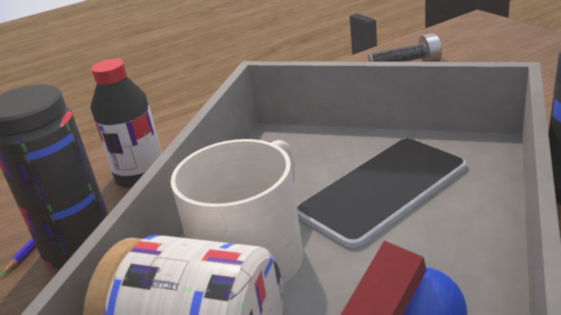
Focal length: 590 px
[request] So how much further back is the bolt at pixel (413, 52) than the surface at (409, 128), then in inches? Reply in plain English.
[reply] The distance from the camera to the bolt at pixel (413, 52) exceeds that to the surface at (409, 128) by 4.8 inches.
[request] How far into the scene is the surface at (490, 82), counting from the camera in inches? Reply in plain English.
[reply] The surface at (490, 82) appears at a camera distance of 22.1 inches.
[request] distance from camera to the phone at pixel (379, 191) in inches? Reply in plain English.
[reply] The depth of the phone at pixel (379, 191) is 20.3 inches.
[request] Tell me how far into the scene the mug at pixel (238, 182) sits, measured from the camera. Give it in inches. Reply in plain English.
[reply] Measured from the camera, the mug at pixel (238, 182) is 19.1 inches away.
